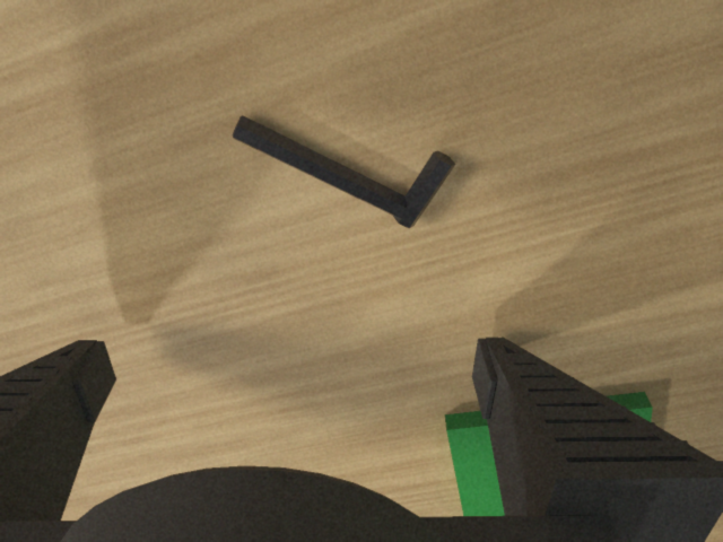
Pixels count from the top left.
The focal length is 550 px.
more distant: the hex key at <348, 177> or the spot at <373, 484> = spot at <373, 484>
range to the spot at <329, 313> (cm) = 13.7
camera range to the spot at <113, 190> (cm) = 11.9
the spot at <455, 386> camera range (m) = 0.150
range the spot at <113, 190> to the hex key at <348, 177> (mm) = 52
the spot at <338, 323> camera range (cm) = 13.9
